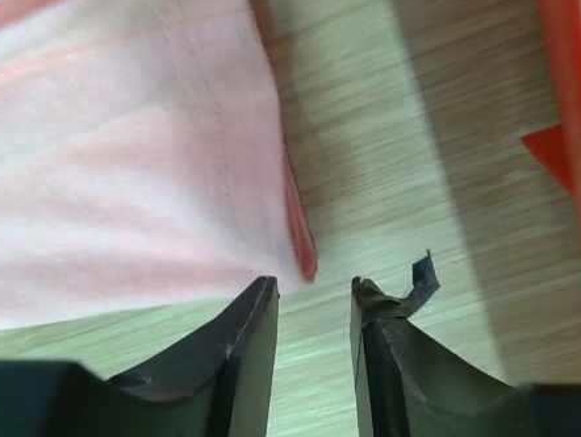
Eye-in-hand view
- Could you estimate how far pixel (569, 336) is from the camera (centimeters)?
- Approximately 17.9 cm
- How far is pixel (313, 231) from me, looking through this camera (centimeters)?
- Approximately 17.1 cm
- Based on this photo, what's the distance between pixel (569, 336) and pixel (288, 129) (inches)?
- Approximately 4.9 in
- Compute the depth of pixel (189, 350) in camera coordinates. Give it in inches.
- Approximately 3.6 in
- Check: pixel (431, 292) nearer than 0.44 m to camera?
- Yes
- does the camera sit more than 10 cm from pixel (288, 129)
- Yes
